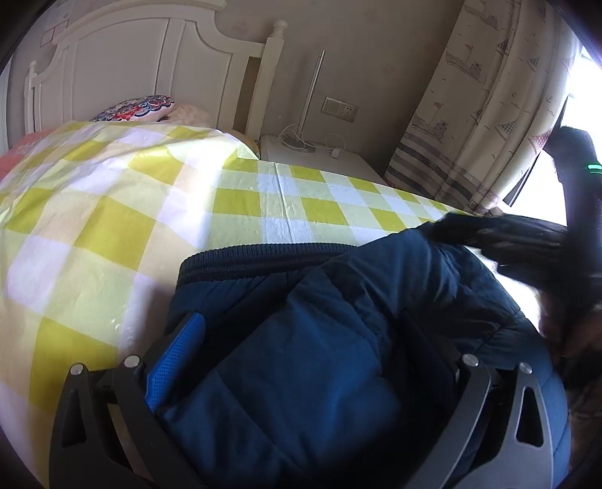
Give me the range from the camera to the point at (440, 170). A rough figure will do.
The point at (440, 170) sits about 83 centimeters away.
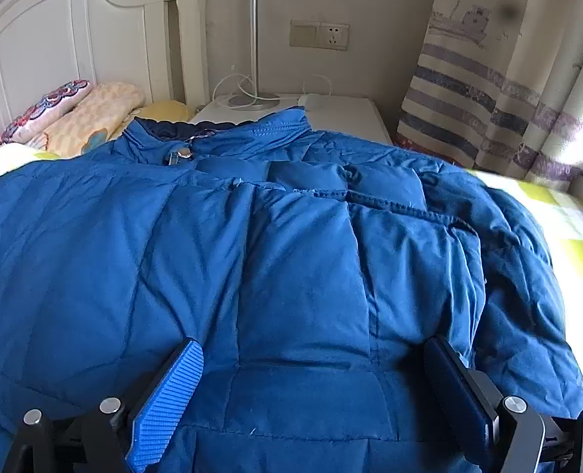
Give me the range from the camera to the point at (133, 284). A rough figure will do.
The point at (133, 284) sits about 12 centimeters away.
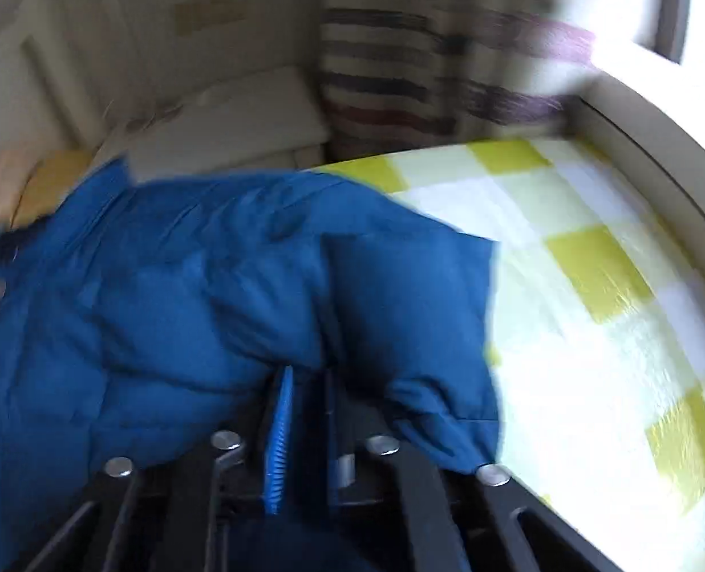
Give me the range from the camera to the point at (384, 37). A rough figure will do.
The point at (384, 37) sits about 47 centimeters away.
